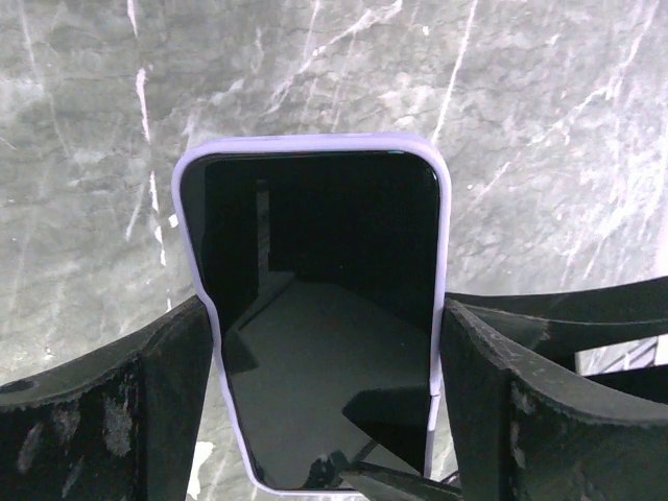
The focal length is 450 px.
<question>Estimate the distance between the camera and pixel (264,265).</question>
<answer>approx. 0.13 m</answer>
<question>What is the distance between the camera and pixel (193,347)?</question>
<answer>approx. 0.12 m</answer>
<question>What is the Euclidean distance between pixel (264,265) and pixel (648,388)?</question>
<answer>approx. 0.17 m</answer>
<question>What's the depth to pixel (255,448)?</question>
<answer>approx. 0.17 m</answer>
<question>Find out if pixel (215,349) is farther than 0.3 m from the camera</question>
<answer>no</answer>
<question>Based on this photo, what's the distance between pixel (222,173) and pixel (215,349)?</question>
<answer>approx. 0.05 m</answer>
<question>Pixel (222,173) closer than 0.06 m to the lens?</question>
<answer>no</answer>
<question>Which is further off, pixel (488,405) or pixel (648,388)?</question>
<answer>pixel (648,388)</answer>
